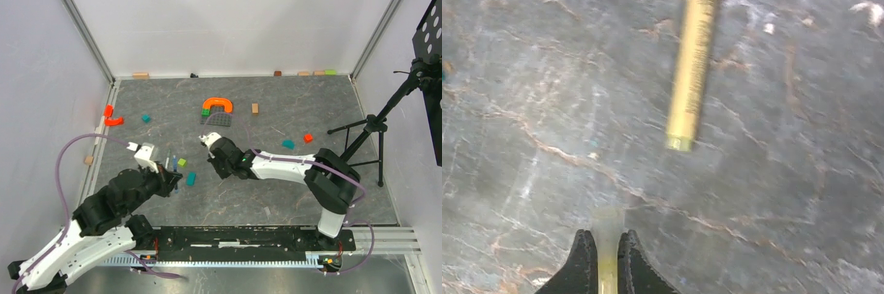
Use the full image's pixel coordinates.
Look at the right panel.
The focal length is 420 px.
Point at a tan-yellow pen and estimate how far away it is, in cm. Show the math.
Pixel: (694, 50)
Edges: (678, 51), (709, 55)
Span in pixels = sqrt((709 - 678)^2 + (55 - 51)^2) = 31 px
True span: about 1.2 cm
Distance from the camera = focal length * true span / span in pixels = 420 * 1.2 / 31 = 16.3 cm
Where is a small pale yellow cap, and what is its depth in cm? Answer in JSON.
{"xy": [606, 224], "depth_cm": 18.9}
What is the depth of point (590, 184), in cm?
18.7
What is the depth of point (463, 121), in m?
0.187
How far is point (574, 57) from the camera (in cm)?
17.9
